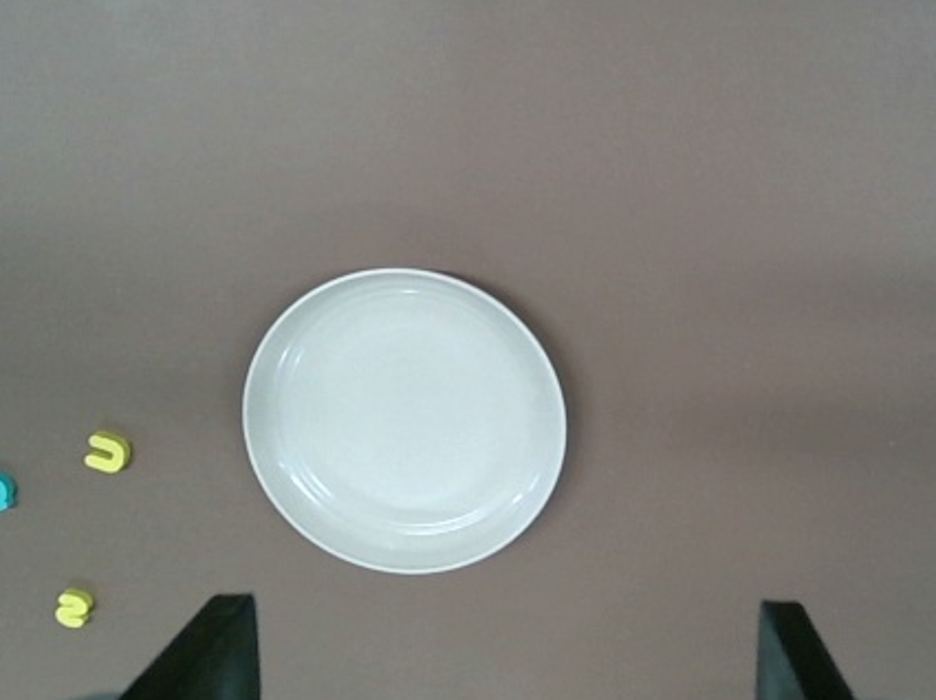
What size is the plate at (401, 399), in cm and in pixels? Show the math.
Real size ≈ 19.8 cm
Edge pixels: (243, 421), (564, 421)
Size in pixels = 564 − 243 = 321 px
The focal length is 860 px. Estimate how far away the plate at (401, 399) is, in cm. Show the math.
Distance from the camera = focal length × real size / size in pixels = 860 × 19.8 / 321 = 53.0 cm
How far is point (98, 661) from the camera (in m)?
0.596
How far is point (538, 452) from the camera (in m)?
0.533
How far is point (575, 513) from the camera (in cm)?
55.9
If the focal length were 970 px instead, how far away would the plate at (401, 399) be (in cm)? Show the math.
Distance from the camera = focal length × real size / size in pixels = 970 × 19.8 / 321 = 59.8 cm
